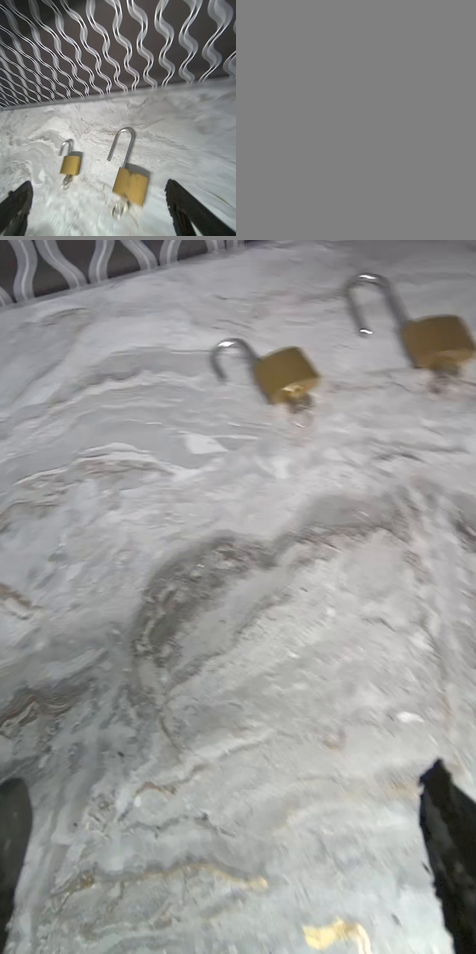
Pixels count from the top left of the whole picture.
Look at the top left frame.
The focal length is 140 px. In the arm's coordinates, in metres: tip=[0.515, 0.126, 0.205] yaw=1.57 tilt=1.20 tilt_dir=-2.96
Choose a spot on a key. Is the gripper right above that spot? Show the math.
Key: pixel (119, 208)
Going straight down, the gripper lands at: (145, 213)
Gap right in the image ≈ -0.045 m
Gap up in the image ≈ 0.010 m
Image right, in the arm's axes = (cos(yaw), sin(yaw)) = (cos(1.57), sin(1.57)) = (0.001, 1.000)
Image up, in the arm's axes = (-sin(yaw), cos(yaw)) = (-1.000, 0.001)
Move = gap right × image right + gap up × image up = -0.045 × (0.001, 1.000) + 0.010 × (-1.000, 0.001) = (-0.010, -0.045) m
New position = tip + move = (0.515, 0.126) + (-0.010, -0.045) = (0.505, 0.081) m
Length of the move = √((-0.010)² + (-0.045)²) = 0.046 m
Lined up (within 0.02 m)? 0.046 ≥ 0.02, so no
